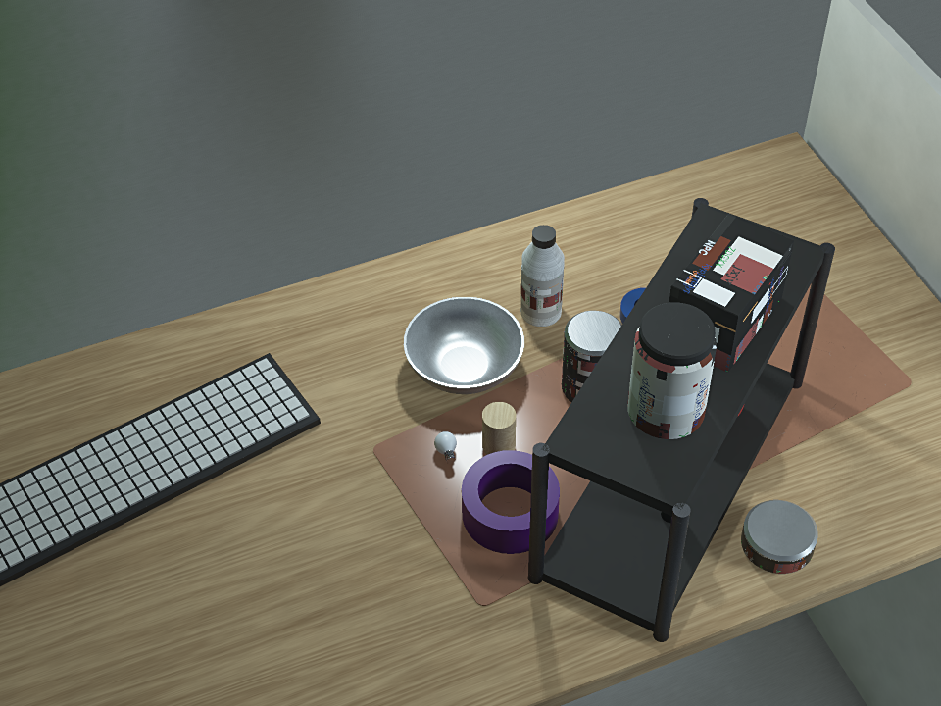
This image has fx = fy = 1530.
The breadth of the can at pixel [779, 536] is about 0.08 metres.
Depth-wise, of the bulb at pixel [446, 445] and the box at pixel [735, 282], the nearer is the box.
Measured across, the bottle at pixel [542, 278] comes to 0.05 metres.
